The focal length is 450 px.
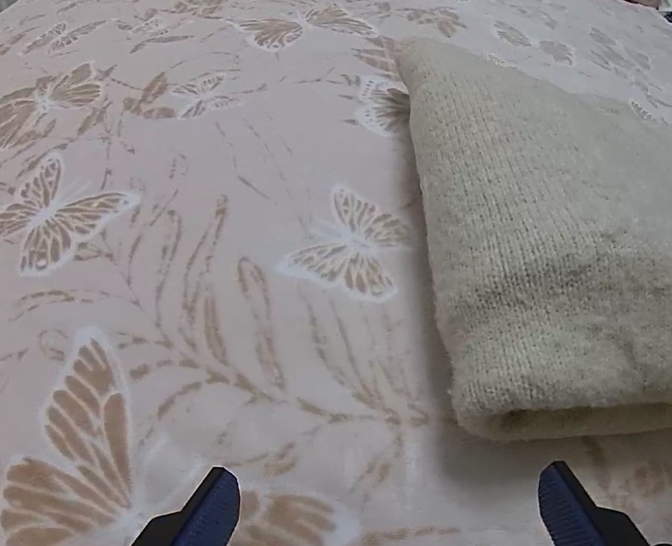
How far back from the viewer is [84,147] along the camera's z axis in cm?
27.9

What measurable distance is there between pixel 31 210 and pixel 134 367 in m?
0.152

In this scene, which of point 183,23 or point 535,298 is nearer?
point 535,298

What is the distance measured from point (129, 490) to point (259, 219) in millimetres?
147

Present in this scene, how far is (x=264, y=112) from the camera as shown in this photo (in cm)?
30.4

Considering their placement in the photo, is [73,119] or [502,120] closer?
[502,120]

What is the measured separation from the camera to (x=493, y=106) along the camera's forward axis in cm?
20.6

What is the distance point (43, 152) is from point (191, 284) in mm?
197

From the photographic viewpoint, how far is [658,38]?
29.79 inches

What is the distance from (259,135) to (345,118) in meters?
0.062

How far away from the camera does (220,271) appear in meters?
0.211

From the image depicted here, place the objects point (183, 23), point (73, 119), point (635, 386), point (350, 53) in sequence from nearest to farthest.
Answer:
point (635, 386) → point (73, 119) → point (350, 53) → point (183, 23)

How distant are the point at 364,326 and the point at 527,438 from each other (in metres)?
0.085

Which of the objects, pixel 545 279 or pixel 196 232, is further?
pixel 196 232

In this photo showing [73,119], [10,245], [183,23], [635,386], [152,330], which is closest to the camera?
[635,386]

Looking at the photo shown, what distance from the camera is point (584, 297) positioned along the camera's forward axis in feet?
0.463

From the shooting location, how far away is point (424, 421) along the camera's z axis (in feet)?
0.562

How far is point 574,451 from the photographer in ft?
0.545

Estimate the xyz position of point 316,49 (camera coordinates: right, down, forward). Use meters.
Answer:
(-0.023, -0.211, 0.381)

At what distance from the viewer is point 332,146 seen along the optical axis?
28.1 cm

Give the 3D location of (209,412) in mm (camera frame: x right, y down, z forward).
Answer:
(-52, 54, 166)

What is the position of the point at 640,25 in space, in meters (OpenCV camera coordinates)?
(0.720, -0.670, 0.797)

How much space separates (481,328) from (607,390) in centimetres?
5.1
